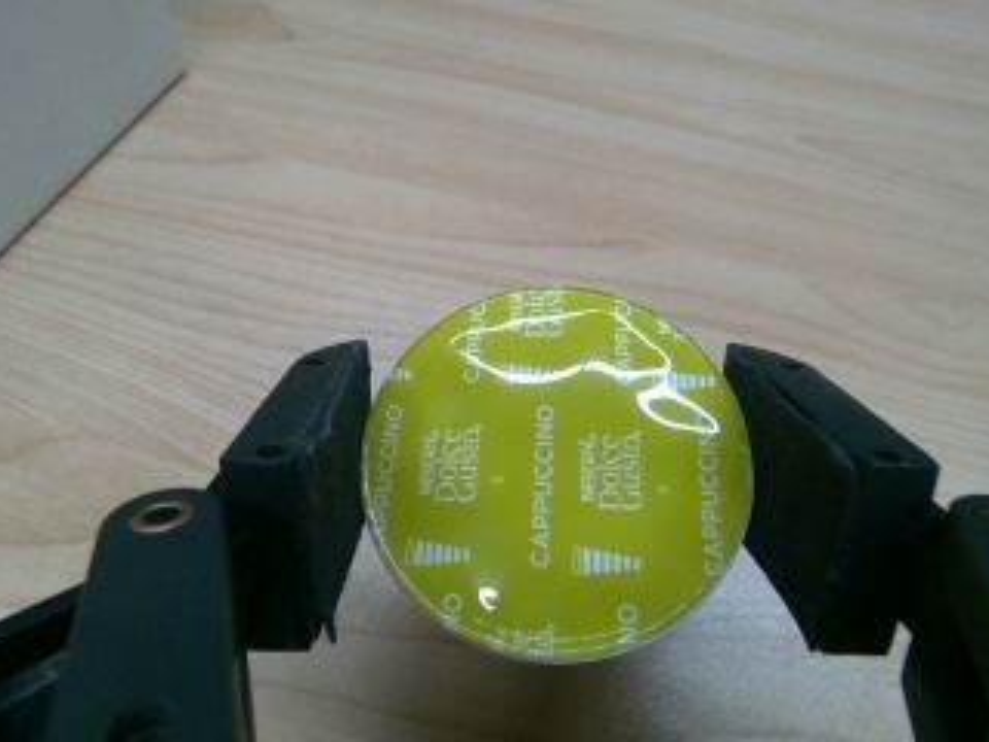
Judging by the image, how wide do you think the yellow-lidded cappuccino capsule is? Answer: 50 mm
